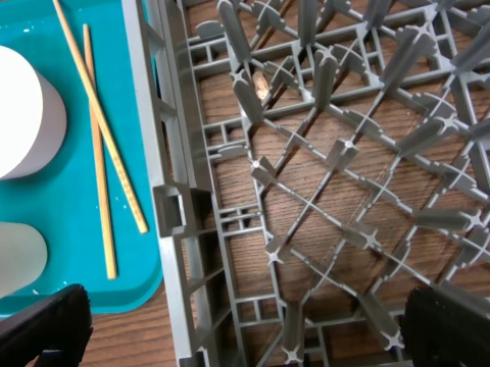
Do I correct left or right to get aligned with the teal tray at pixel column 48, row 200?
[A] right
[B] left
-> B
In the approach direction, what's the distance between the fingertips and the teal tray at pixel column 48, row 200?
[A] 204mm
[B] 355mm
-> A
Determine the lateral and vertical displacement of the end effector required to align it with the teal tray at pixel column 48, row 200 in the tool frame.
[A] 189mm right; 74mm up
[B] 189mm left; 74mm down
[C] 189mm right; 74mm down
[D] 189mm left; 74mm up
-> B
